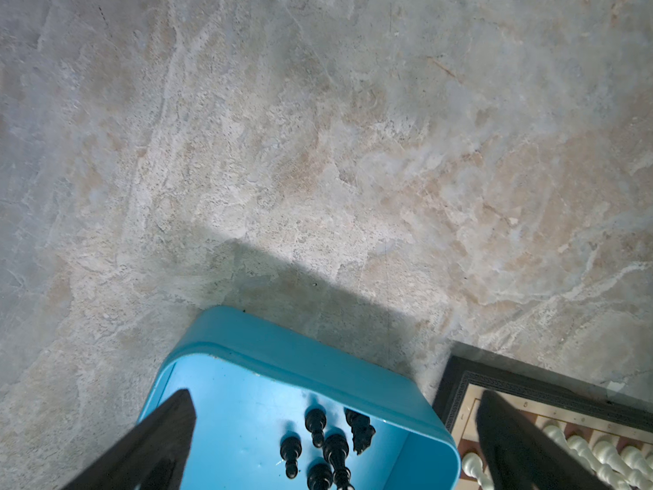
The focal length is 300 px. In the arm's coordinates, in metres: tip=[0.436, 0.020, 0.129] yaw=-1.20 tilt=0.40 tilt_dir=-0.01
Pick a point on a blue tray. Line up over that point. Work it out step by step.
Blue tray: at (254, 372)
Where the gripper would land: (305, 294)
Gap right in the picture ~ -0.030 m
Gap up in the picture ~ -0.019 m
Picture right, in the arm's axes = (cos(yaw), sin(yaw)) = (cos(-1.20), sin(-1.20)) = (0.362, -0.932)
Picture up, in the arm's axes = (-sin(yaw), cos(yaw)) = (0.932, 0.362)
Move = gap right * picture right + gap up * picture up = -0.030 * (0.362, -0.932) + (-0.019) * (0.932, 0.362) = (-0.029, 0.021) m
New position = tip + move = (0.436, 0.020) + (-0.029, 0.021) = (0.407, 0.041) m
Distance to move = sqrt((-0.029)**2 + 0.021**2) = 0.036 m
Lined up before moving (within 0.02 m)? 0.036 >= 0.02, so no
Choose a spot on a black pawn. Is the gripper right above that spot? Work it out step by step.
Black pawn: at (316, 417)
Where the gripper would land: (305, 294)
Gap right in the picture ~ 0.007 m
Gap up in the picture ~ -0.085 m
Picture right, in the arm's axes = (cos(yaw), sin(yaw)) = (cos(-1.20), sin(-1.20)) = (0.362, -0.932)
Picture up, in the arm's axes = (-sin(yaw), cos(yaw)) = (0.932, 0.362)
Move = gap right * picture right + gap up * picture up = 0.007 * (0.362, -0.932) + (-0.085) * (0.932, 0.362) = (-0.077, -0.037) m
New position = tip + move = (0.436, 0.020) + (-0.077, -0.037) = (0.359, -0.017) m
Distance to move = sqrt((-0.077)**2 + (-0.037)**2) = 0.085 m
Lined up (within 0.02 m)? 0.085 >= 0.02, so no
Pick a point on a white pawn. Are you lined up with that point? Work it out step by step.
White pawn: at (473, 465)
Where the gripper would land: (305, 294)
Gap right in the picture ~ 0.126 m
Gap up in the picture ~ -0.125 m
Picture right, in the arm's axes = (cos(yaw), sin(yaw)) = (cos(-1.20), sin(-1.20)) = (0.362, -0.932)
Picture up, in the arm's axes = (-sin(yaw), cos(yaw)) = (0.932, 0.362)
Move = gap right * picture right + gap up * picture up = 0.126 * (0.362, -0.932) + (-0.125) * (0.932, 0.362) = (-0.071, -0.163) m
New position = tip + move = (0.436, 0.020) + (-0.071, -0.163) = (0.365, -0.143) m
Distance to move = sqrt((-0.071)**2 + (-0.163)**2) = 0.178 m
Lined up (within 0.02 m)? 0.178 >= 0.02, so no
